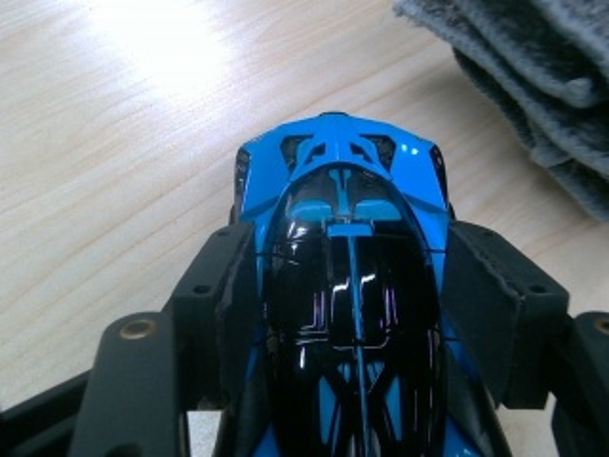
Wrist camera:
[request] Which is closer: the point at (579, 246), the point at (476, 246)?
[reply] the point at (476, 246)
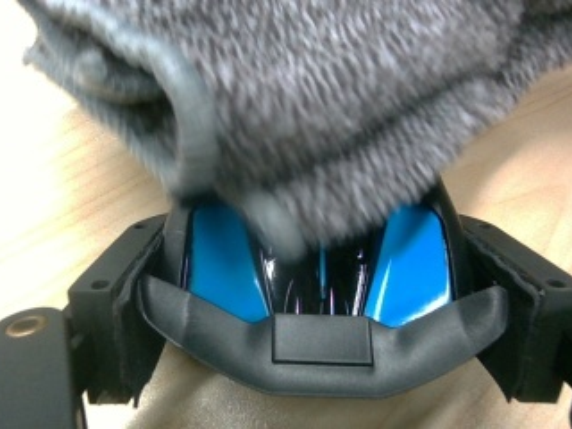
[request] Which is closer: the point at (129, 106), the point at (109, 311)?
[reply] the point at (109, 311)
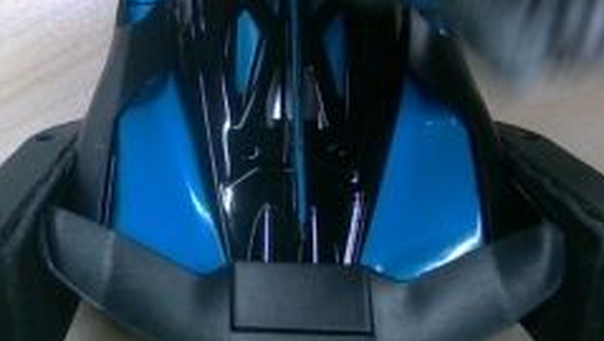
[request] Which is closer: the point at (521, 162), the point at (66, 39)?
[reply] the point at (521, 162)
